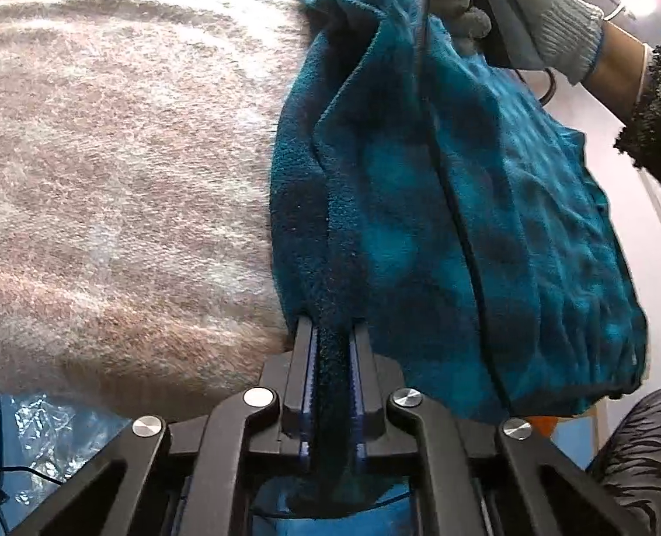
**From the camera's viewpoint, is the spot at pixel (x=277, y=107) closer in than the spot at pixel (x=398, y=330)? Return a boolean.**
false

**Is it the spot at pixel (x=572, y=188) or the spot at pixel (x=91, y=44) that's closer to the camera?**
the spot at pixel (x=91, y=44)

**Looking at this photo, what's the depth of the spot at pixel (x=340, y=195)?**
15 centimetres

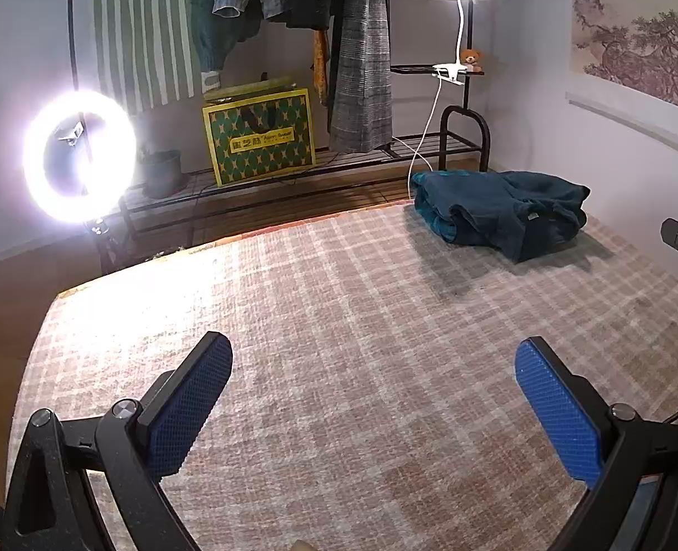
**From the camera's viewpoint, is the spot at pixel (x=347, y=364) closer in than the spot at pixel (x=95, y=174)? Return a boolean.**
true

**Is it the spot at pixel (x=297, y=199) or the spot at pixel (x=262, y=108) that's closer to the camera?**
the spot at pixel (x=262, y=108)

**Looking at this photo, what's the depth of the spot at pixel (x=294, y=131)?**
107 centimetres

